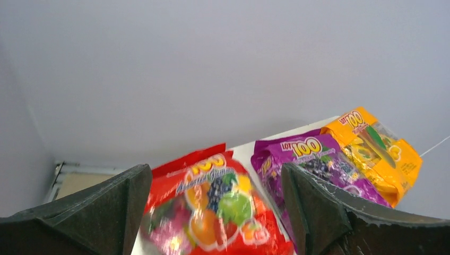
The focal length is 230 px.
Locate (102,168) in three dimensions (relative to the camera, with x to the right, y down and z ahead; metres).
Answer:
(-0.369, 0.114, 0.662)

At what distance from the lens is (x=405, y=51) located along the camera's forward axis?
1.607ft

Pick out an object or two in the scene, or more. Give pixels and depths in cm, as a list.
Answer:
- purple bag (313, 165): 32.7 cm
- red bag (212, 217): 22.6 cm
- orange bag (371, 149): 37.6 cm

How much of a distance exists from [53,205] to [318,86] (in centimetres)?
55.4

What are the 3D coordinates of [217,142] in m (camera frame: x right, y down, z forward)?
(-0.033, 0.037, 0.647)

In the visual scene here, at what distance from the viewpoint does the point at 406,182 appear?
1.153 ft

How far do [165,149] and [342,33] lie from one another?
511mm

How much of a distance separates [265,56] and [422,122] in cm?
56.5

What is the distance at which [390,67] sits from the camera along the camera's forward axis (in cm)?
52.1

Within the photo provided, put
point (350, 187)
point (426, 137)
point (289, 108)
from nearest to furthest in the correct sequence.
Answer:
point (350, 187) → point (289, 108) → point (426, 137)

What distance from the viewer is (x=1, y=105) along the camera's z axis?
0.414m

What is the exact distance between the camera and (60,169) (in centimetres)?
63.1

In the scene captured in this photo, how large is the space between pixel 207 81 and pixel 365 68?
363 mm

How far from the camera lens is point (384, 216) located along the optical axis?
63mm

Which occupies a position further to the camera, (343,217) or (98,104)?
(98,104)

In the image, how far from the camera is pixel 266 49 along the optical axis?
463mm

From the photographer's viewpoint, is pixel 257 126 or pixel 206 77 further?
pixel 257 126

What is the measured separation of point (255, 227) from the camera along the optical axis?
232mm
